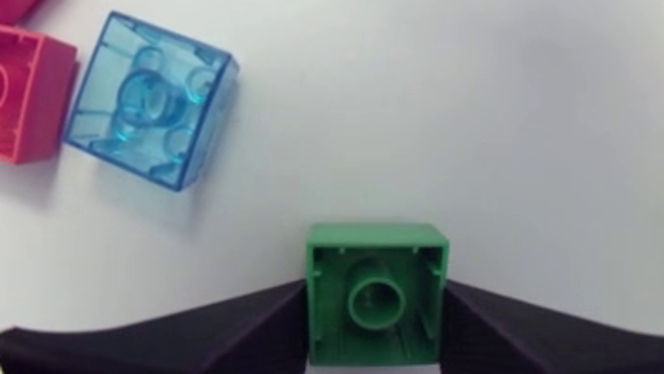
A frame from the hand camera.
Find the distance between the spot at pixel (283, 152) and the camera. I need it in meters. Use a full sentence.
The spot at pixel (283, 152) lies at roughly 0.11 m from the camera.
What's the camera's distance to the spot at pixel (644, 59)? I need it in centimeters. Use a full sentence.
Seen from the camera, the spot at pixel (644, 59) lies at a depth of 12 cm.
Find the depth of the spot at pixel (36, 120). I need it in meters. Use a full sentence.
The spot at pixel (36, 120) has a depth from the camera of 0.09 m.
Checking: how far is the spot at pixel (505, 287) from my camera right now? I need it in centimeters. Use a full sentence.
Looking through the camera, the spot at pixel (505, 287) is about 12 cm away.
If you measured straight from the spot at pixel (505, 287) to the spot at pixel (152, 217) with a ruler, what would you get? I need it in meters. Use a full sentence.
The estimated distance from the spot at pixel (152, 217) to the spot at pixel (505, 287) is 0.11 m.
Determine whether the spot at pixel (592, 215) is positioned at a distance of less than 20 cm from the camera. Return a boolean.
True
